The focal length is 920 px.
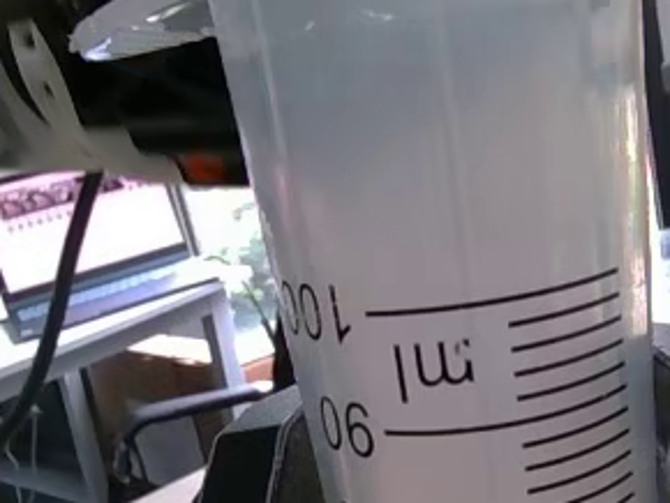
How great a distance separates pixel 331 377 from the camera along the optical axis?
0.07 meters

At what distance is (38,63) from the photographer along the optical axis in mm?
206

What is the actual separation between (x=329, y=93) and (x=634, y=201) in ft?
0.09

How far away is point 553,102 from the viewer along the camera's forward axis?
0.230ft

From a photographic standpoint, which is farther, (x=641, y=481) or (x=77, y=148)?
(x=77, y=148)

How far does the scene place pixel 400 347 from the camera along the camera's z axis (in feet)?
0.23

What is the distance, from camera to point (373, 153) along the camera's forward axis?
7.1 centimetres

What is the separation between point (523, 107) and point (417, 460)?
1.14 inches

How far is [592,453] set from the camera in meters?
0.07

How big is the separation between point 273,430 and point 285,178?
0.077 feet

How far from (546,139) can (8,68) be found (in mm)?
176

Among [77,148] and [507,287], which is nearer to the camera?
[507,287]

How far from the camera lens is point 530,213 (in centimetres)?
7.0

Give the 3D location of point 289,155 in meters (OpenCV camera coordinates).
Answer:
(-0.003, -0.007, 0.074)

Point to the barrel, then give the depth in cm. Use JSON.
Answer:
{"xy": [479, 476], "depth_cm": 7.1}

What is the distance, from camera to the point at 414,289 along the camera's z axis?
7.1 cm

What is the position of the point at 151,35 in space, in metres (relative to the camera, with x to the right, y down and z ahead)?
(-0.017, -0.020, 0.089)
